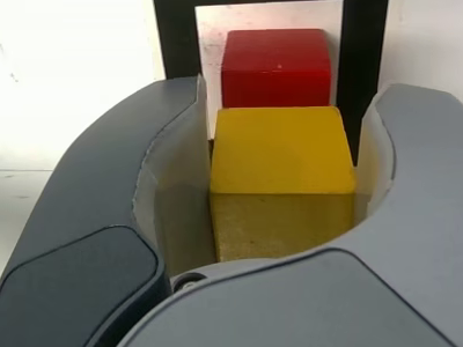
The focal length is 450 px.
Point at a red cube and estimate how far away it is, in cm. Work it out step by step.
Position in the image: (271, 67)
Opposite edges: (221, 69), (330, 67)
Size in the image = sqrt((330 - 221)^2 + (69 - 67)^2) = 109 px
Actual size: about 3.9 cm
Depth = focal length * actual size / size in the image = 450 * 3.9 / 109 = 16.1 cm
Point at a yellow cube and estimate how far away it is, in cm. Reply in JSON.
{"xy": [311, 204], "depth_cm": 11.7}
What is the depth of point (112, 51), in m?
0.21
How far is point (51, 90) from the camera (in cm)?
22.7
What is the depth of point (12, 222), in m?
0.29
